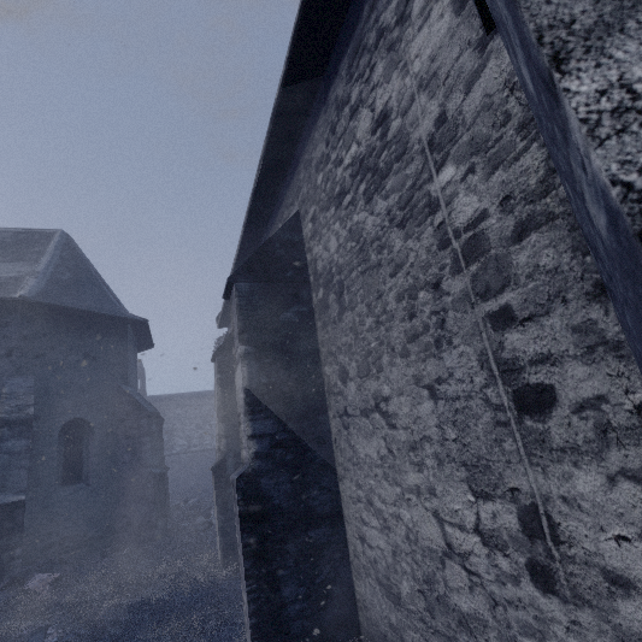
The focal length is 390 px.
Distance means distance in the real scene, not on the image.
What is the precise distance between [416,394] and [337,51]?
12.8 ft

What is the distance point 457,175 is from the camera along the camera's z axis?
105 inches

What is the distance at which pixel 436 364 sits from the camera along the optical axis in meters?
2.97

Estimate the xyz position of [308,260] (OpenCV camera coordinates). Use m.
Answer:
(-0.18, -0.88, 5.55)

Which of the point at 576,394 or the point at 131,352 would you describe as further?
the point at 131,352

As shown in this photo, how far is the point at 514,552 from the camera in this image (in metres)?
2.38

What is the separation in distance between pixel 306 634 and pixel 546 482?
3.56 meters

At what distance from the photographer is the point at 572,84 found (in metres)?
0.58

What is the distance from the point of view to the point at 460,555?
282cm

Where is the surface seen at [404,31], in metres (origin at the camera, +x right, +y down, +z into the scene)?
(0.68, -2.39, 3.15)

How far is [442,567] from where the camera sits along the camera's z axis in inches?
119

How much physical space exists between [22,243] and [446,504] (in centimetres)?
1634

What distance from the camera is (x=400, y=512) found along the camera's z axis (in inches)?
139

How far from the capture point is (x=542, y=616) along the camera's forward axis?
222cm

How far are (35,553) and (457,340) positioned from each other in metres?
12.0

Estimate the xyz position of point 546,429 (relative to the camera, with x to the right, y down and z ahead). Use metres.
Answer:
(1.20, 0.58, 2.14)

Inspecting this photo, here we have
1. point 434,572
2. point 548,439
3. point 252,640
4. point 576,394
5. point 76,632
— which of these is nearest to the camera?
point 576,394

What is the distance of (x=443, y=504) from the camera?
297cm

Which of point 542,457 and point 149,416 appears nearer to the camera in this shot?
point 542,457

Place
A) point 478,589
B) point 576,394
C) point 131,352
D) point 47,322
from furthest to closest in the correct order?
point 131,352 > point 47,322 > point 478,589 > point 576,394

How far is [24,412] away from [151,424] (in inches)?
146

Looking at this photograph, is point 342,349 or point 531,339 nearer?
point 531,339

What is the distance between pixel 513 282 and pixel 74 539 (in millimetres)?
12790
